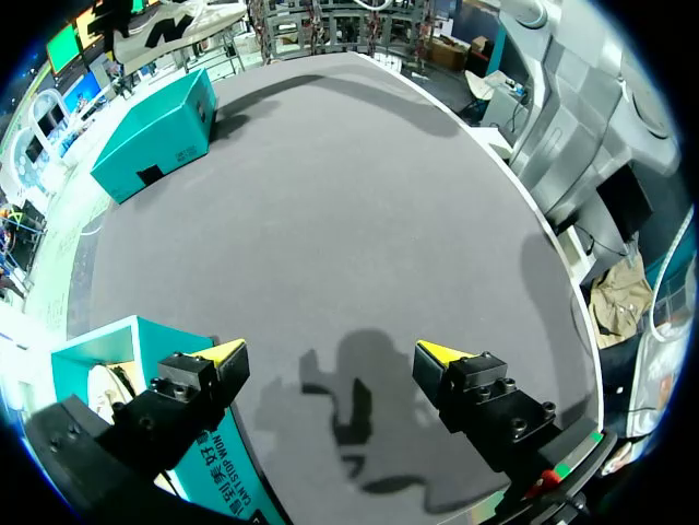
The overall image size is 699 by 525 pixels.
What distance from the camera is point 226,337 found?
0.265 meters

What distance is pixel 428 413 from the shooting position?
22.5cm

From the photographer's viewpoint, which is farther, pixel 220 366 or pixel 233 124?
pixel 233 124

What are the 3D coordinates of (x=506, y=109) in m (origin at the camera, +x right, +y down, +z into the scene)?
(0.850, -0.787, 0.771)

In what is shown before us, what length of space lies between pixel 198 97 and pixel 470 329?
72.0 centimetres

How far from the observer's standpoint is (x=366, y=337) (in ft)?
0.878

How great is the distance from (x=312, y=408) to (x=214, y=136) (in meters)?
0.598

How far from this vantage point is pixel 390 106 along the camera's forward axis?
481 mm

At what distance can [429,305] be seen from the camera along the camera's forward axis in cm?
28.2

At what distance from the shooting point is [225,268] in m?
0.305

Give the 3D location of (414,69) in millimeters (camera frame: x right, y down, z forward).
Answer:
(1016, -2705, 2292)

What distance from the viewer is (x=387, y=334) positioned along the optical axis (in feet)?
0.882

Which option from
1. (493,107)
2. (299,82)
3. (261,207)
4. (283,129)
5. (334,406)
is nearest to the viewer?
(334,406)

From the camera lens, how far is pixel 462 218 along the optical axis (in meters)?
0.338

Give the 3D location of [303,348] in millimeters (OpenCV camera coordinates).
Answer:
(-47, 104, 262)

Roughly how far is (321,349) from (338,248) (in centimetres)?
13.5

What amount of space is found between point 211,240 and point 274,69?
2.594ft

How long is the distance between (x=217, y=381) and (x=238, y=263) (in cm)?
26.4

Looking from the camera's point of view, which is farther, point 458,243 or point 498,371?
point 458,243

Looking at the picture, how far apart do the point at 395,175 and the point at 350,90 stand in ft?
1.224

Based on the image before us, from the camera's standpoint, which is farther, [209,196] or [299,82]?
[299,82]

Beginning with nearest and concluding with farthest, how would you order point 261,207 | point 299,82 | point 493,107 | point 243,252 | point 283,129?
point 243,252, point 261,207, point 283,129, point 299,82, point 493,107

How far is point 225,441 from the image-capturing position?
17.3 centimetres
